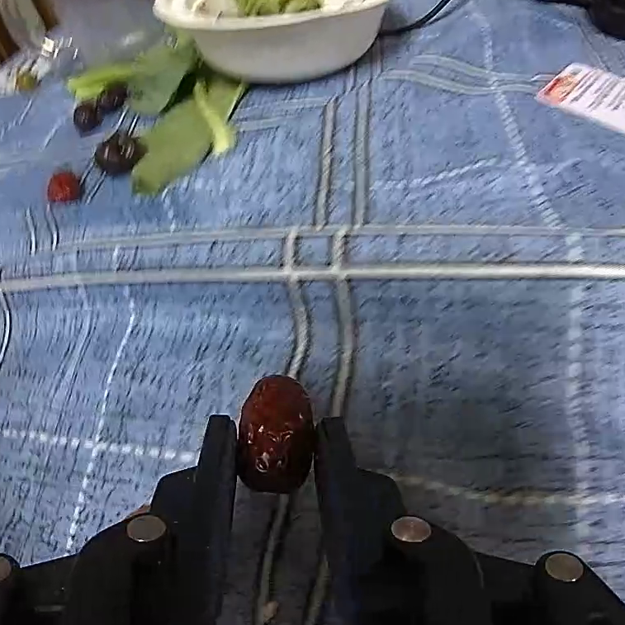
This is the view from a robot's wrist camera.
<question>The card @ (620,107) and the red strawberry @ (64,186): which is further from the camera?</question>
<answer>The red strawberry.</answer>
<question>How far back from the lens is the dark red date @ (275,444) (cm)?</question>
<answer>Around 11.2 centimetres.</answer>
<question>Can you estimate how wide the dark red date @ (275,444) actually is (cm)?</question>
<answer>Around 1.9 centimetres.</answer>
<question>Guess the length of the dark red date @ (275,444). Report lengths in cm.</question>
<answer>Around 2.9 centimetres.</answer>
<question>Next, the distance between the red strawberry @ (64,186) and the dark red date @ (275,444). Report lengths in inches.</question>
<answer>Around 8.5 inches.</answer>
